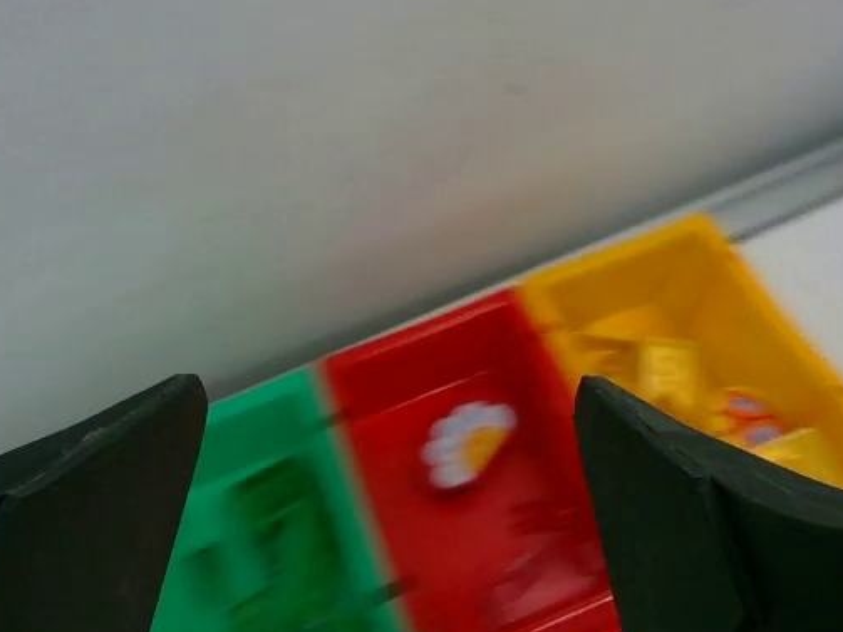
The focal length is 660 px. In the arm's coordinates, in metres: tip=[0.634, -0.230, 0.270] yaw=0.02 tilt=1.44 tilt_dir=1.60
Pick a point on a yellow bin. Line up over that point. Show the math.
Yellow bin: at (672, 285)
Going straight down, the gripper lands at: (455, 584)
Offset right in the picture: about 0.147 m
Offset up in the picture: about 0.171 m
Picture right, in the arm's axes = (cos(yaw), sin(yaw)) = (cos(0.02), sin(0.02)) = (1.000, 0.020)
Picture up, in the arm's axes = (-sin(yaw), cos(yaw)) = (-0.020, 1.000)
Move = offset right * picture right + offset up * picture up = 0.147 * (1.000, 0.020) + 0.171 * (-0.020, 1.000) = (0.144, 0.174) m
Target = tip + move = (0.634, -0.230) + (0.144, 0.174) = (0.778, -0.056) m
Length of the move = sqrt(0.144^2 + 0.174^2) = 0.226 m
Lined up before the move (within 0.02 m)? 0.226 >= 0.02, so no
